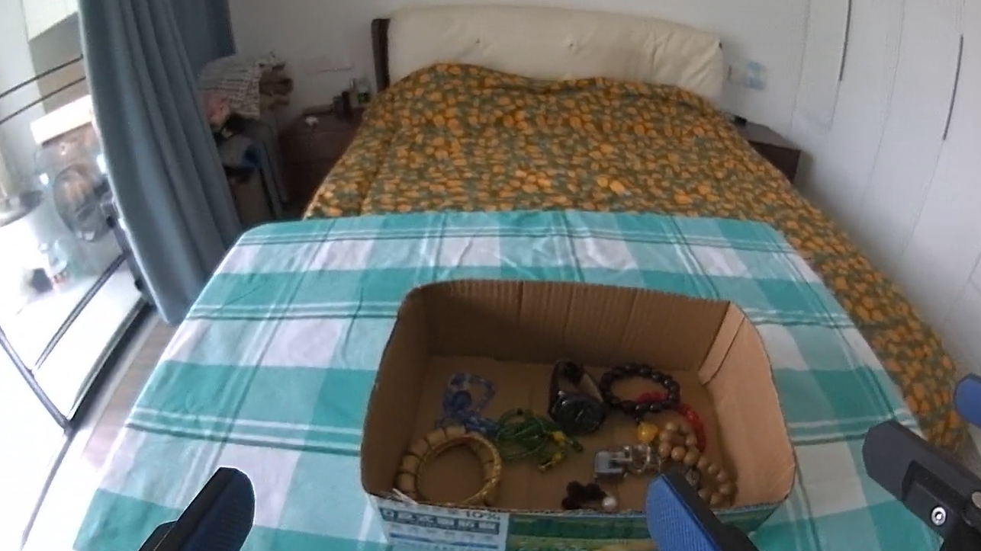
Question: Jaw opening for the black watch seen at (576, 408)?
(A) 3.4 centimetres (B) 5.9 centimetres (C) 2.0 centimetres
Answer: (B) 5.9 centimetres

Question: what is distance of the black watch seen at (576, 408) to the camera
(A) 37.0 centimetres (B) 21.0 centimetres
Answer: (A) 37.0 centimetres

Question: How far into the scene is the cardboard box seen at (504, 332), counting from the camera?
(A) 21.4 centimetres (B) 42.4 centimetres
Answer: (B) 42.4 centimetres

